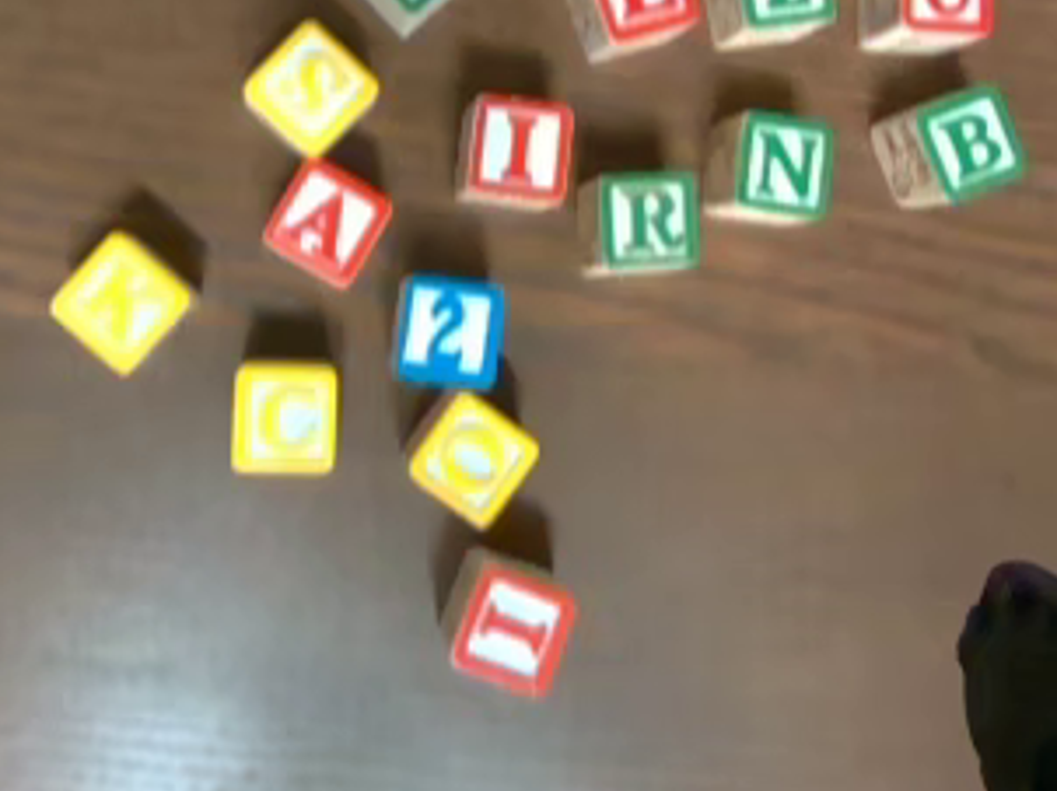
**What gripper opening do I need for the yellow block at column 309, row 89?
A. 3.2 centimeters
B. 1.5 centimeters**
A.

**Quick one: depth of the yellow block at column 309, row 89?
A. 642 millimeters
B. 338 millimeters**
B.

